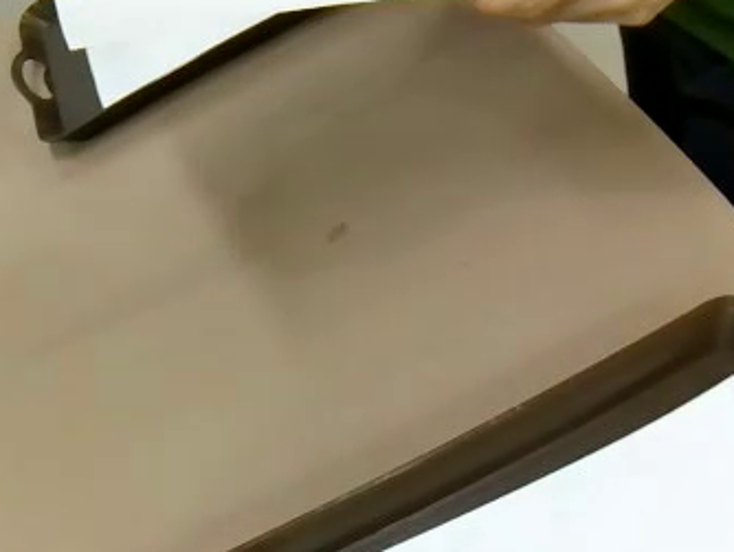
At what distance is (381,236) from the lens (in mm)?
556

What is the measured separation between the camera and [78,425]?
53.5cm

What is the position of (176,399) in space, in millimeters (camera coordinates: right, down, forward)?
(-129, 83, 524)

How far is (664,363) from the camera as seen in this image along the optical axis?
0.436 m

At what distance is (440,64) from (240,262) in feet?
0.769

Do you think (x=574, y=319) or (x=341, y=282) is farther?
(x=341, y=282)

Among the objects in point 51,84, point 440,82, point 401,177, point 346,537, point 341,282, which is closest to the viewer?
point 346,537

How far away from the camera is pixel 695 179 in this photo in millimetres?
514

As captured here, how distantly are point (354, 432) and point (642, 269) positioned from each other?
0.687 feet

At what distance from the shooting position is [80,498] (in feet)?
1.645

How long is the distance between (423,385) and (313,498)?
0.095 metres

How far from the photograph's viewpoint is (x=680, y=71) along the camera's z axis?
0.697 m

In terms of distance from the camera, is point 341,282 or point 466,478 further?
point 341,282

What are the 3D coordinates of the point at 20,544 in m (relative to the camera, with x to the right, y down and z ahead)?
(-0.238, 0.184, 0.491)

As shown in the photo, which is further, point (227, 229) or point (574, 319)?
point (227, 229)

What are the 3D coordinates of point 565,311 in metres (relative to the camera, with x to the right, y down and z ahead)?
(0.124, 0.020, 0.486)

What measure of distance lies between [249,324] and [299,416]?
8.5cm

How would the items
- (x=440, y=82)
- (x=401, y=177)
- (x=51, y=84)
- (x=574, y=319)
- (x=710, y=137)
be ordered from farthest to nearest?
(x=51, y=84) > (x=710, y=137) > (x=440, y=82) > (x=401, y=177) > (x=574, y=319)

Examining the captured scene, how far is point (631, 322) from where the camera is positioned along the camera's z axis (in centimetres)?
47.0

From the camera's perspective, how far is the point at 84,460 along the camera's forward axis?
0.517 meters

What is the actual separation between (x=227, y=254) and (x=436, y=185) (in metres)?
0.162

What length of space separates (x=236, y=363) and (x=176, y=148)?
9.24 inches

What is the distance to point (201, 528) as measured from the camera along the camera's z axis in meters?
0.465
